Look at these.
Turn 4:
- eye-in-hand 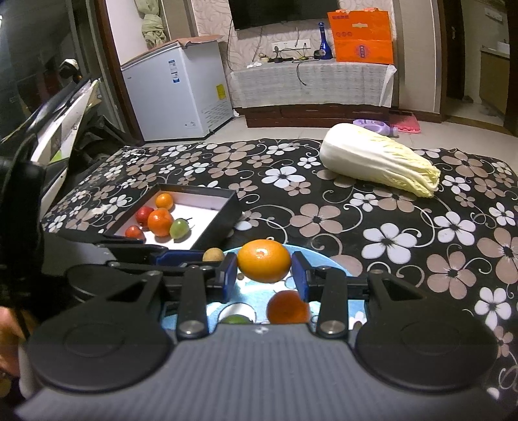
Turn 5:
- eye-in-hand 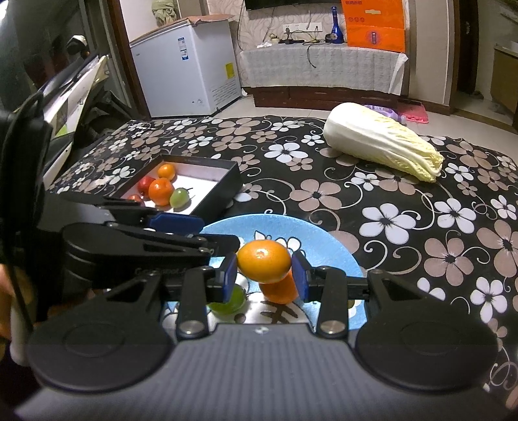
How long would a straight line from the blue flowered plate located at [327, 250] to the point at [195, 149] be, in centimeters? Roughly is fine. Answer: 37 centimeters.
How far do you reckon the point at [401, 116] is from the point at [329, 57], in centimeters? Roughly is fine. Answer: 65 centimeters.
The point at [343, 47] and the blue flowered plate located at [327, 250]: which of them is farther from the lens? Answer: The point at [343, 47].
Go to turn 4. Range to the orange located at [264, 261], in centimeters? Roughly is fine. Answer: 14 centimeters.
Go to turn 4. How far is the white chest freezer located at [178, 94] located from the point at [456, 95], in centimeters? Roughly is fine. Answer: 300 centimeters.
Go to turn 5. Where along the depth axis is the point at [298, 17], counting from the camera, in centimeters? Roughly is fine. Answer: 160 centimeters.
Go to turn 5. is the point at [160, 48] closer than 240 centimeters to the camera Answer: Yes.
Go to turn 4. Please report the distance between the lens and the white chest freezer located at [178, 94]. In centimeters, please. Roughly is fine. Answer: 175 centimeters.
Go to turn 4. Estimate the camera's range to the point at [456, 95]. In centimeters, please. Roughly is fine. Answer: 195 centimeters.
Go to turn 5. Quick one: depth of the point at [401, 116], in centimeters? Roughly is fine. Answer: 140 centimeters.
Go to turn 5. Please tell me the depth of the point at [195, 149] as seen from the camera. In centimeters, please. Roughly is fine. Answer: 49 centimeters.
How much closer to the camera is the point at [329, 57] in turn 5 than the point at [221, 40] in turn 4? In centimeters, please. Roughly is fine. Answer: 52 centimeters.
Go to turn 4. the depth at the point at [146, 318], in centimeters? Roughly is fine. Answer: 5 centimeters.
